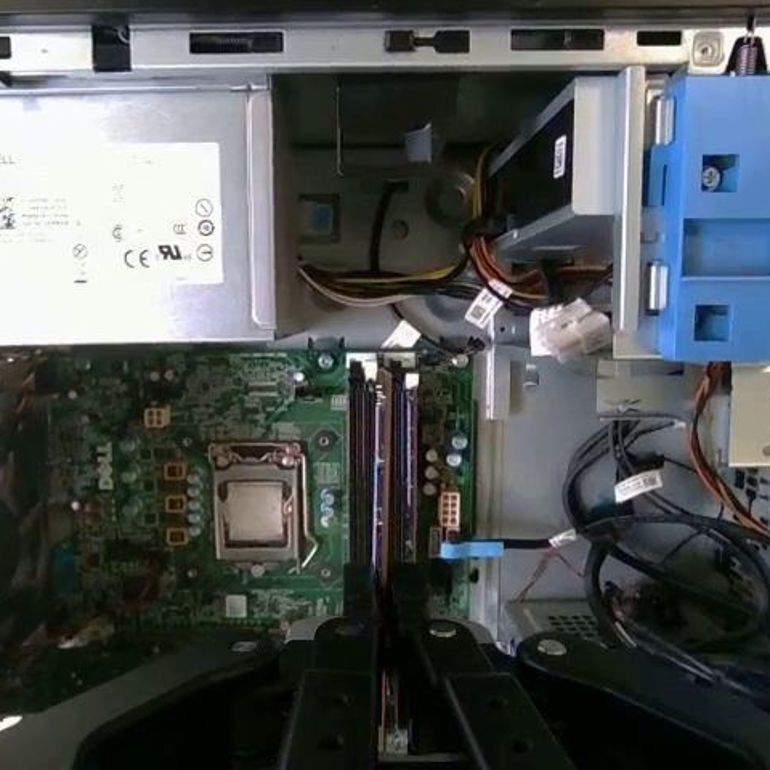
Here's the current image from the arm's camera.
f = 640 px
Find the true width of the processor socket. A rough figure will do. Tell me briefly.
Looks like 5 cm.

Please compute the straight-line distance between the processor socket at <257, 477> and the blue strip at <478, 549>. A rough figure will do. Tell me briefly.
Close to 12 cm.

